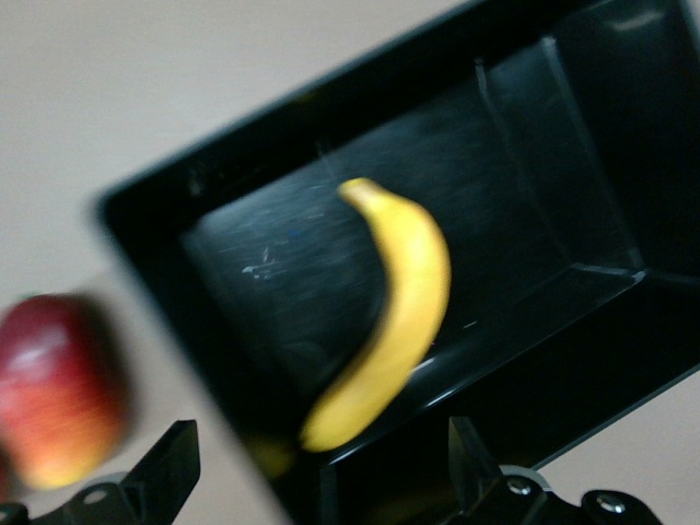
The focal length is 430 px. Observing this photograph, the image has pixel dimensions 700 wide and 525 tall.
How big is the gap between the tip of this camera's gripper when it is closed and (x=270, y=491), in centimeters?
8.6

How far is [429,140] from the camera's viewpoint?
309 millimetres

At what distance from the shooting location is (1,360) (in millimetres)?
236

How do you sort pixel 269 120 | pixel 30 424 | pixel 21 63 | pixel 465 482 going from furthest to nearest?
pixel 21 63 > pixel 30 424 > pixel 269 120 > pixel 465 482

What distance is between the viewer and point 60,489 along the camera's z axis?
29.9 centimetres

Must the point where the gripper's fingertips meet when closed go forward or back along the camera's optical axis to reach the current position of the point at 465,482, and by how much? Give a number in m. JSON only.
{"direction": "back", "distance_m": 0.038}

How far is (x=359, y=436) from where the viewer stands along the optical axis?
0.325 m

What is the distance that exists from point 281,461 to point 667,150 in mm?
315

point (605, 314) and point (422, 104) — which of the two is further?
point (605, 314)

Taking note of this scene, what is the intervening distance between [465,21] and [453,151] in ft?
0.337

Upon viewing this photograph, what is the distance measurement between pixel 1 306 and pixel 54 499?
5.57 inches

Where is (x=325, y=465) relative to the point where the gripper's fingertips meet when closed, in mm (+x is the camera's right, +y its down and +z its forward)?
(-11, 88, 157)

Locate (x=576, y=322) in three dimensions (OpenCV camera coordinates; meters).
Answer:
(0.179, 0.044, 0.338)

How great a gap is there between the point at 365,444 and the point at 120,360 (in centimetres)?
19.0

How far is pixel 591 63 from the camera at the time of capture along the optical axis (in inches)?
11.47

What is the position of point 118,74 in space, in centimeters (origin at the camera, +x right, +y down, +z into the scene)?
(-15.5, -12.7, 27.8)

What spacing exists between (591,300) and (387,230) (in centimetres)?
18.5

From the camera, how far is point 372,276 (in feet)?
1.030

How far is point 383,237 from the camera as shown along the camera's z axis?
287 millimetres

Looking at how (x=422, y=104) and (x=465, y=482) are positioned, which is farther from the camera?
(x=422, y=104)

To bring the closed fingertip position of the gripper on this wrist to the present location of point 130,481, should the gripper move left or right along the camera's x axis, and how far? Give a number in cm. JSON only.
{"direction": "left", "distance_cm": 5.0}

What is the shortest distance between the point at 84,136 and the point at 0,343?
13.8 cm

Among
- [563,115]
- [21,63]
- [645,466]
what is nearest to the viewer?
[21,63]

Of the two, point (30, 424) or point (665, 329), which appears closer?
point (30, 424)

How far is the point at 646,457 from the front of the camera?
0.365 meters

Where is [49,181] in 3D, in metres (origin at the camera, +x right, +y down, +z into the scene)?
(-0.202, -0.057, 0.279)

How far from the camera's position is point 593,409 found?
25.2 cm
